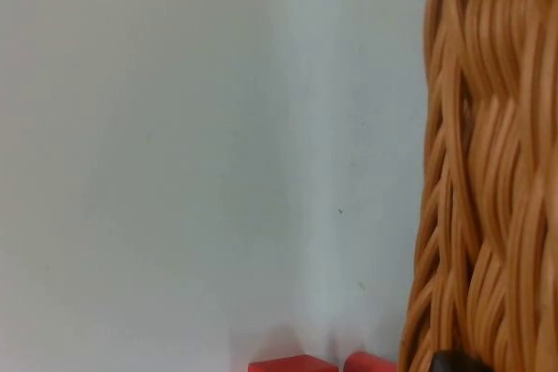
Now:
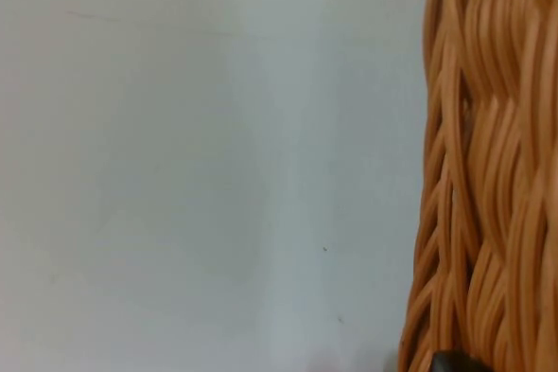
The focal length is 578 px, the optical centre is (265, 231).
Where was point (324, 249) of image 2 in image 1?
[339, 212]
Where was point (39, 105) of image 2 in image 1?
[15, 81]
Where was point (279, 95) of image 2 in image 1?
[279, 46]
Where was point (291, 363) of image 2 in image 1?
[311, 335]
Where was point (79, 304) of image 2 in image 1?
[80, 291]
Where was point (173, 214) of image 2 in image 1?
[172, 188]
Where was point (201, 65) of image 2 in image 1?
[190, 20]
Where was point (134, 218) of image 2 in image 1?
[130, 195]
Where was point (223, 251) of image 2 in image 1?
[229, 223]
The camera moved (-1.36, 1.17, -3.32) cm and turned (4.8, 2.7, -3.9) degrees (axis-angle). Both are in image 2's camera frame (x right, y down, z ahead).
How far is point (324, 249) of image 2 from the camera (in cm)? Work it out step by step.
In image 1: (339, 212)
Lens distortion: small
Corrected for the turn = (339, 212) rotated by (-4.8, -2.7, 3.9) degrees = (311, 265)
Shift in y = 265 − 249 = 16 px
Pixels from centre = 265 − 231 = 34 px
Depth = (focal length × move down − pixels from centre × move ahead) ÷ shift = (578 × 1.17 − 34 × (-3.32)) ÷ 16 = (676.26 − (-112.88)) ÷ 16 = 789.14 ÷ 16 = 49.3 cm
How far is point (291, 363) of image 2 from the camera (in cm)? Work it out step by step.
In image 1: (311, 335)
Lens distortion: small
Corrected for the turn = (311, 335) rotated by (-4.8, -2.7, 3.9) degrees = (275, 388)
Shift in y = 388 − 363 = 25 px
Pixels from centre = 388 − 231 = 157 px
Depth = (focal length × move down − pixels from centre × move ahead) ÷ shift = (578 × 1.17 − 157 × (-3.32)) ÷ 25 = (676.26 − (-521.24)) ÷ 25 = 1197.5 ÷ 25 = 47.9 cm
